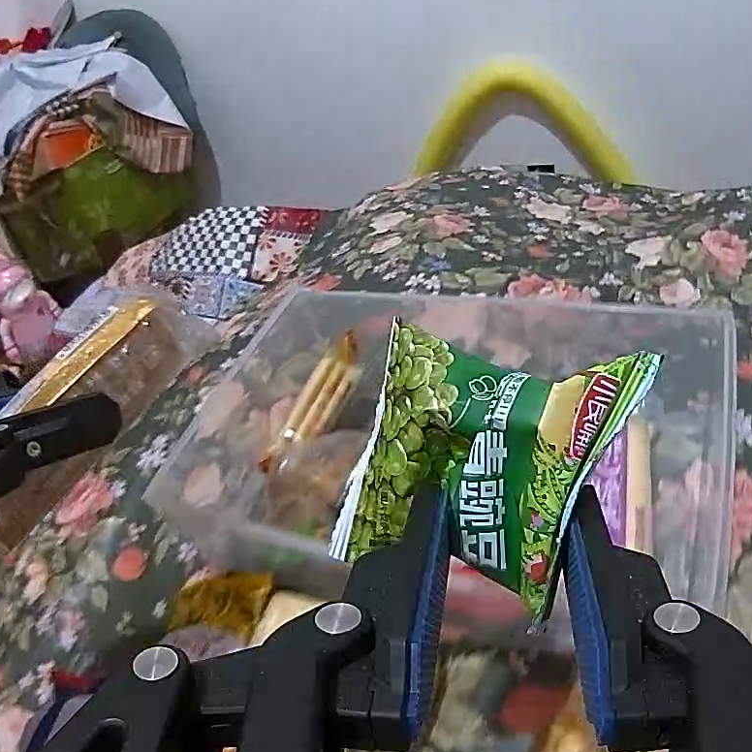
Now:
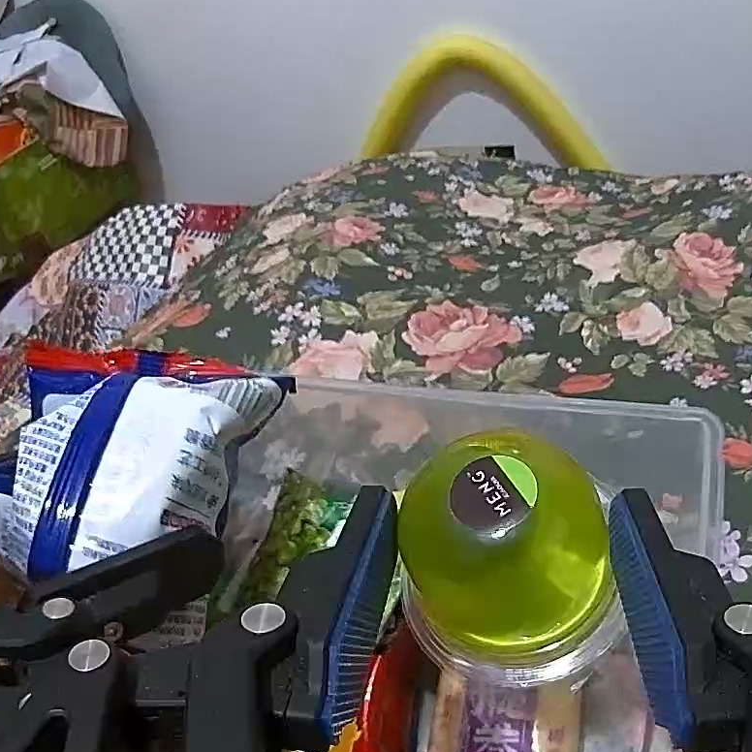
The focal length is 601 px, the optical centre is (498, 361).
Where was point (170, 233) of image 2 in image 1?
[253, 231]
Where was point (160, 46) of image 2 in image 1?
[222, 62]
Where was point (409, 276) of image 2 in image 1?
[499, 259]
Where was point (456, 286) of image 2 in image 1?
[537, 267]
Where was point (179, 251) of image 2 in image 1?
[262, 248]
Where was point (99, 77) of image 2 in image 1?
[165, 88]
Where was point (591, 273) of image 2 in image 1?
[639, 259]
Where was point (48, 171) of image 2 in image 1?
[115, 174]
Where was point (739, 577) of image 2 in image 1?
[751, 440]
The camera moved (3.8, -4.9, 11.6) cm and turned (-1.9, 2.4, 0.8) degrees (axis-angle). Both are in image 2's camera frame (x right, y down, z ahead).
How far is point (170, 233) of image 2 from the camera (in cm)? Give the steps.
In image 1: (253, 231)
Lens distortion: too large to triangulate
Depth ≈ 76.7 cm
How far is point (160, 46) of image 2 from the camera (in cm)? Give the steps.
In image 1: (222, 62)
Lens distortion: too large to triangulate
Depth ≈ 118.3 cm
